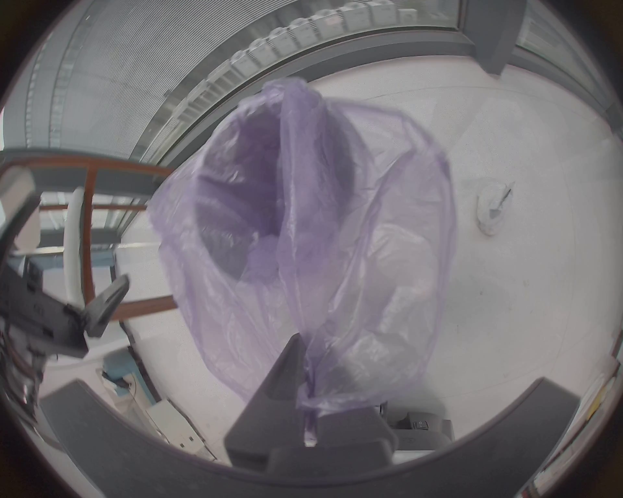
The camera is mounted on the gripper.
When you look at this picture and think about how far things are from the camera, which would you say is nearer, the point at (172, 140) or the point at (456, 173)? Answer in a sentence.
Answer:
Of the two, the point at (172, 140) and the point at (456, 173), the one nearest the camera is the point at (456, 173).
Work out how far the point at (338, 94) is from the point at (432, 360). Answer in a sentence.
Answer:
A string stretched from the point at (338, 94) to the point at (432, 360) would measure 69.9 cm.
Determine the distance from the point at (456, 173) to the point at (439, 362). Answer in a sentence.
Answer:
A straight line from the point at (456, 173) to the point at (439, 362) would be 42.1 cm long.
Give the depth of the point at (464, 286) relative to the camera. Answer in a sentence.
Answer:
The z-distance from the camera to the point at (464, 286) is 27.0 cm.
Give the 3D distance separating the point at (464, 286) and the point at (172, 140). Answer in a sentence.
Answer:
distance from the point at (464, 286) to the point at (172, 140) is roughly 110.3 cm
